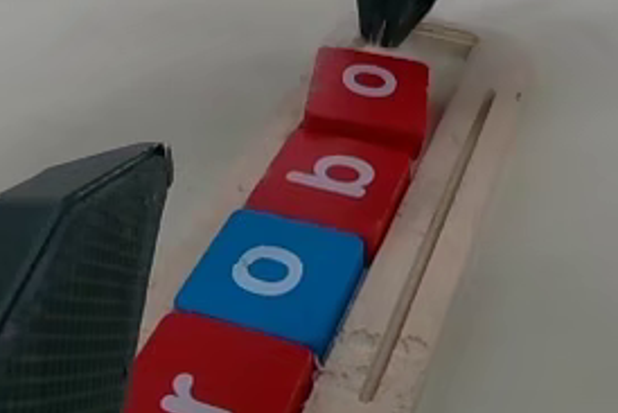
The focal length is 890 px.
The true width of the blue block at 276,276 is 3.1 cm.
